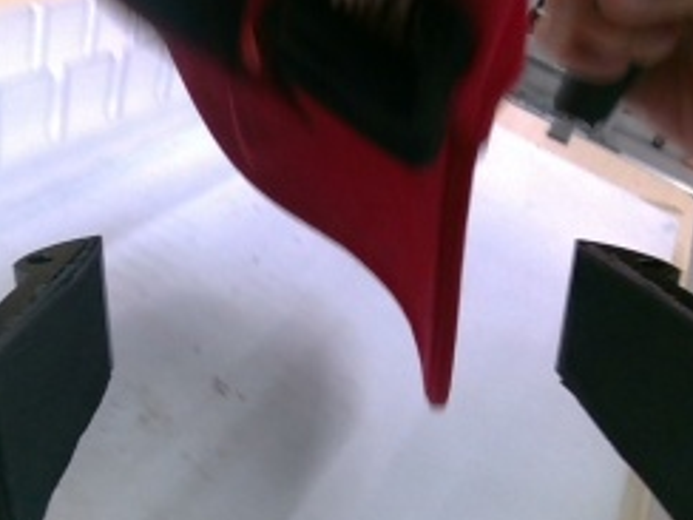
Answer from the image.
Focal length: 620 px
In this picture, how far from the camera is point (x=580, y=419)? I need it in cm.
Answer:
Point (x=580, y=419) sits 31.5 cm from the camera.
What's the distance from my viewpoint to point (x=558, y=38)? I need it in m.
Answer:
The distance between the lens and point (x=558, y=38) is 0.216 m.
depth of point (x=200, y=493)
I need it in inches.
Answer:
In camera coordinates, point (x=200, y=493) has a depth of 8.8 in.
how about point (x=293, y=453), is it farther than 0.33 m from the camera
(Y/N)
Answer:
N
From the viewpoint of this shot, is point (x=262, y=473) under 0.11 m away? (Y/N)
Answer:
N
